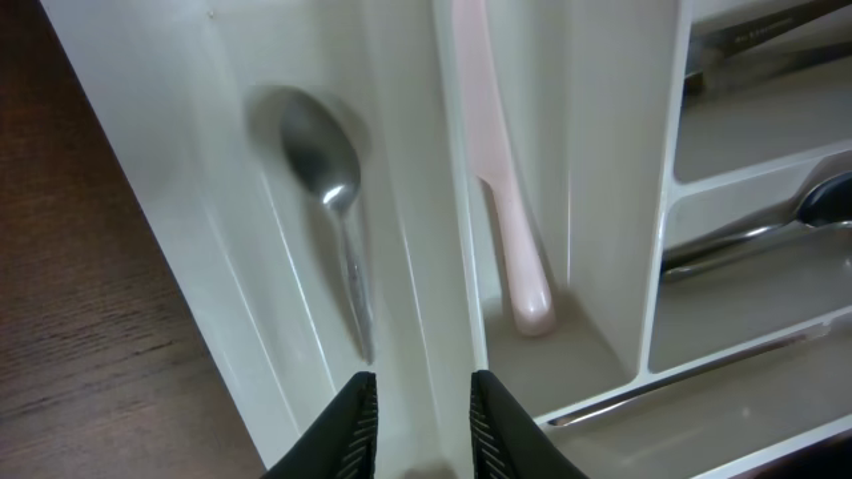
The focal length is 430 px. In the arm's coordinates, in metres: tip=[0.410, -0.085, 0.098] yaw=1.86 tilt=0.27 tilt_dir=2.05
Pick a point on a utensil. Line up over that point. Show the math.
Utensil: pixel (489, 152)
Going straight down, the gripper lands at: (363, 226)
Offset right in the picture ~ 0.055 m
Offset up in the picture ~ 0.030 m
Picture right, in the arm's axes = (cos(yaw), sin(yaw)) = (cos(1.86), sin(1.86)) = (-0.285, 0.958)
Picture up, in the arm's axes = (-sin(yaw), cos(yaw)) = (-0.958, -0.285)
Move = offset right * picture right + offset up * picture up = 0.055 * (-0.285, 0.958) + 0.030 * (-0.958, -0.285) = (-0.044, 0.044) m
Target = tip + move = (0.410, -0.085) + (-0.044, 0.044) = (0.366, -0.041) m
Distance to move = sqrt((-0.044)**2 + 0.044**2) = 0.062 m
Lined up already (within 0.02 m)? 0.062 >= 0.02, so no
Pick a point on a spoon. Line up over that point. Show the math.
Spoon: pixel (321, 153)
Going straight down, the gripper lands at: (363, 226)
Offset right in the picture ~ -0.015 m
Offset up in the picture ~ 0.034 m
Picture right, in the arm's axes = (cos(yaw), sin(yaw)) = (cos(1.86), sin(1.86)) = (-0.285, 0.958)
Picture up, in the arm's axes = (-sin(yaw), cos(yaw)) = (-0.958, -0.285)
Move = offset right * picture right + offset up * picture up = -0.015 * (-0.285, 0.958) + 0.034 * (-0.958, -0.285) = (-0.028, -0.024) m
Target = tip + move = (0.410, -0.085) + (-0.028, -0.024) = (0.382, -0.109) m
Distance to move = sqrt((-0.028)**2 + (-0.024)**2) = 0.037 m
Lined up already (within 0.02 m)? 0.037 >= 0.02, so no
